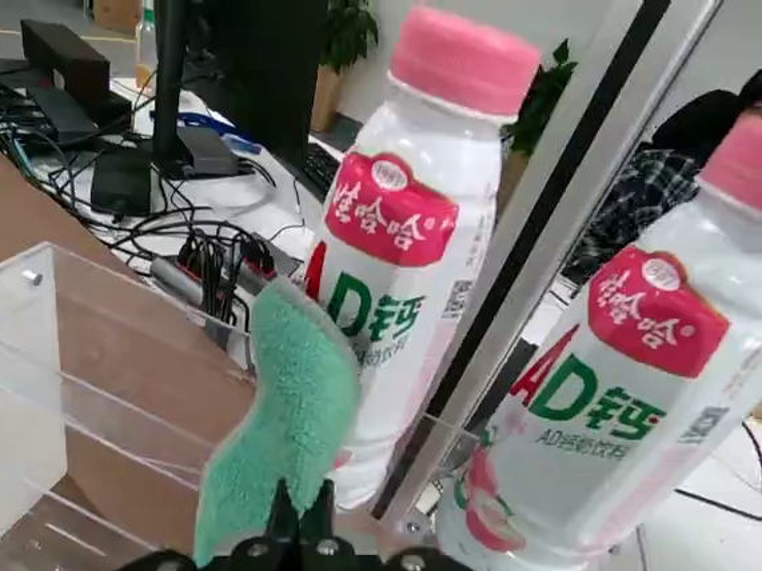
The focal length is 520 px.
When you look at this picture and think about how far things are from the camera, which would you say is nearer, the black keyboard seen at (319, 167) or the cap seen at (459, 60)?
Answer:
cap
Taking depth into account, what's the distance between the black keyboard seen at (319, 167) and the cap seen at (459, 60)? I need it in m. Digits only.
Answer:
0.954
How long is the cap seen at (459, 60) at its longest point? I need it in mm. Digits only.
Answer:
37
